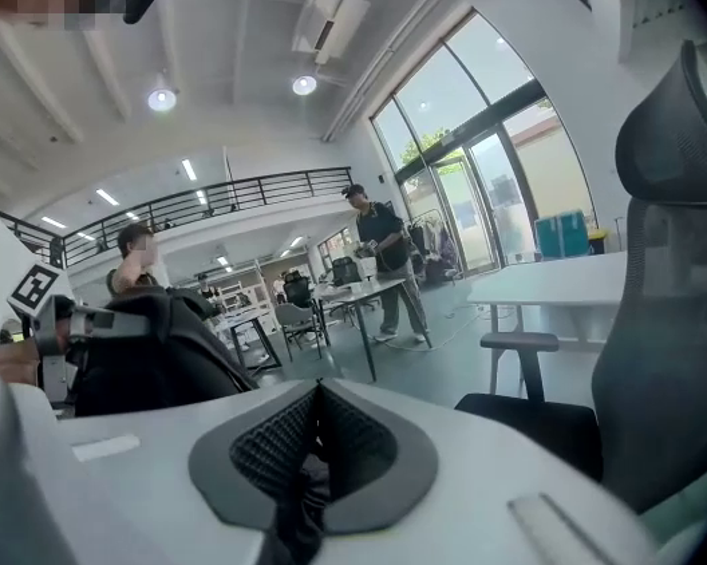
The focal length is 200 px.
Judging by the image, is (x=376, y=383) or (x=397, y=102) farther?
(x=397, y=102)

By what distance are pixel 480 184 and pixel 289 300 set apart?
3987mm

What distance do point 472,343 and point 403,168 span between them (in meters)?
4.099

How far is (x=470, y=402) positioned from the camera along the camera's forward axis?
2.169 feet

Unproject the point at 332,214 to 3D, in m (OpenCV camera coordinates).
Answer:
(-0.511, -1.770, 5.127)

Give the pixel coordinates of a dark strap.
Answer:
[285,548]

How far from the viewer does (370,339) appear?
2570 mm

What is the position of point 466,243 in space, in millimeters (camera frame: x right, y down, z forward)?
(2256, -765, 3843)

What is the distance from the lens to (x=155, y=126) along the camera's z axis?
2.659 meters

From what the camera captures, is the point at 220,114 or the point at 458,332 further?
the point at 220,114

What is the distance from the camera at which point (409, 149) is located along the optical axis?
13.473ft

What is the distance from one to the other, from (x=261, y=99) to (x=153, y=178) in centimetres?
344.1

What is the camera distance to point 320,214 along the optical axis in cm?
478.5

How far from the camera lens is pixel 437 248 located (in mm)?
4014

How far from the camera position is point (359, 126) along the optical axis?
15.034 ft

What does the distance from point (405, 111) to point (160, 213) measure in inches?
235.21

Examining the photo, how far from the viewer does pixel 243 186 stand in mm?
4169

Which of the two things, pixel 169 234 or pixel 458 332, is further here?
pixel 169 234
